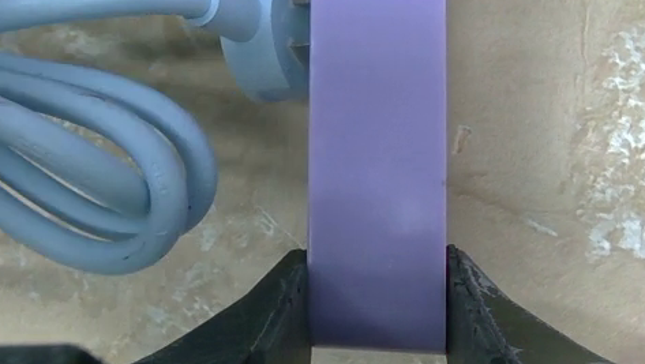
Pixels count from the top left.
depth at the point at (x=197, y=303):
21.7 centimetres.
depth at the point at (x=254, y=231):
20.8 centimetres.
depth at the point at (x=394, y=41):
12.9 centimetres.
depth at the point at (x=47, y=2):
12.6 centimetres.
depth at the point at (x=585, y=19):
17.1 centimetres.
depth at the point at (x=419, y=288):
12.7 centimetres.
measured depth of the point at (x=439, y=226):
12.6 centimetres.
